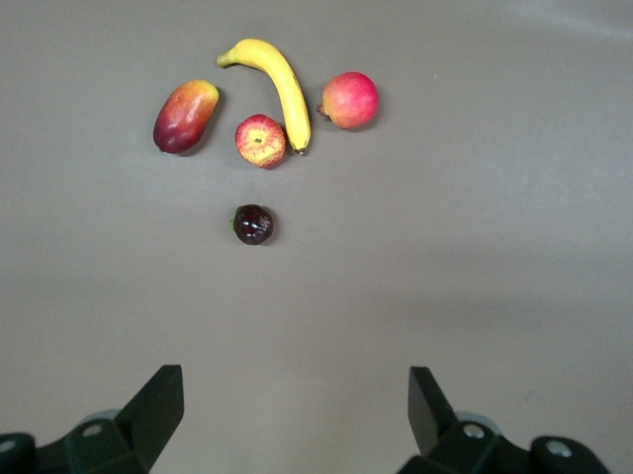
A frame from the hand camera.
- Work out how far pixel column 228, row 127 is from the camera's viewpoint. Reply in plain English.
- Looking through the camera, pixel column 228, row 127 is about 596 mm away.
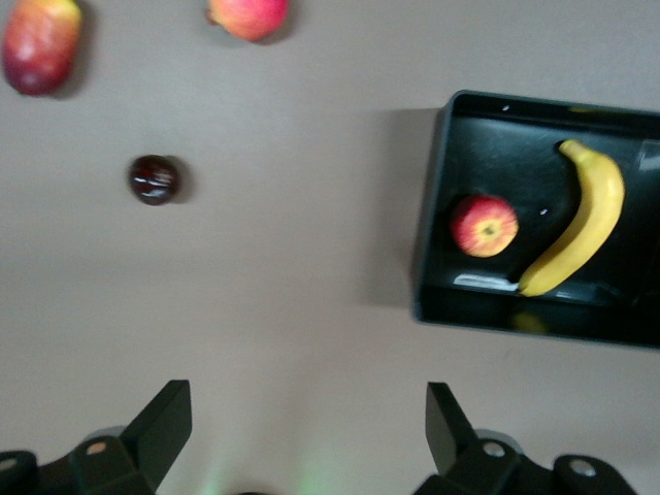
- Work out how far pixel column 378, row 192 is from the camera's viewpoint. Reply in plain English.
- Looking through the camera, pixel column 378, row 192 is about 502 mm away.
